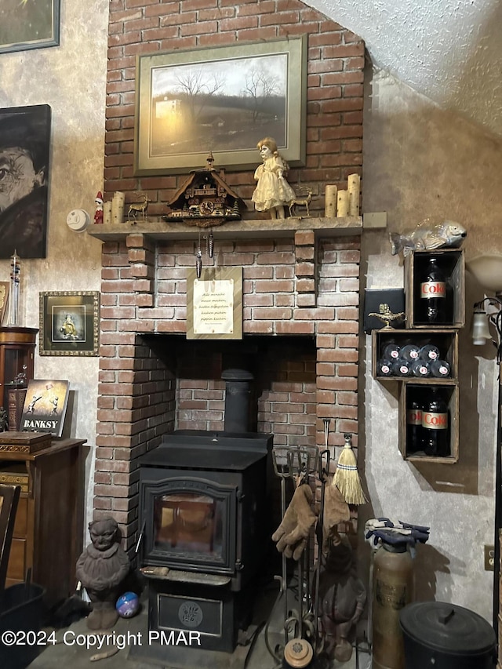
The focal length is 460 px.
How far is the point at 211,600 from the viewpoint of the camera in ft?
6.94

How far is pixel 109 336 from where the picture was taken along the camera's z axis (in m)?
2.55

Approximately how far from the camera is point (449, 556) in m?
2.28

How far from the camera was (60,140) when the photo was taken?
2.75 metres

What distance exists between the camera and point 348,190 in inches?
87.8

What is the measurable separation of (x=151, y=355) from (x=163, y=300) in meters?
0.38

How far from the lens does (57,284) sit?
2713mm

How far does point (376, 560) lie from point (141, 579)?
1319 millimetres

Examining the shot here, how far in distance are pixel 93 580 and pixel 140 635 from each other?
0.34 meters

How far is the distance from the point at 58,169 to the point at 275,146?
138cm

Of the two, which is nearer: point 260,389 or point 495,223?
point 495,223

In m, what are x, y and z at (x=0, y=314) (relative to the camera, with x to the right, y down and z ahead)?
(-1.51, -0.12, 2.76)

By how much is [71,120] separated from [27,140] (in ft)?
1.01

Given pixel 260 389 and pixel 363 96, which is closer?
pixel 363 96

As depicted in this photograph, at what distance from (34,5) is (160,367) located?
2367mm

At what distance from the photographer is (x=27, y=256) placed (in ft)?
9.02

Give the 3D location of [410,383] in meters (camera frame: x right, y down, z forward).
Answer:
(0.75, 0.23, 2.13)

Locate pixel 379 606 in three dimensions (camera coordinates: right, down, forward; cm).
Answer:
(58, 123, 205)

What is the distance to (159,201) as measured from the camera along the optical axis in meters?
2.55

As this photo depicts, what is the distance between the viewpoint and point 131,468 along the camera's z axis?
2.51 meters
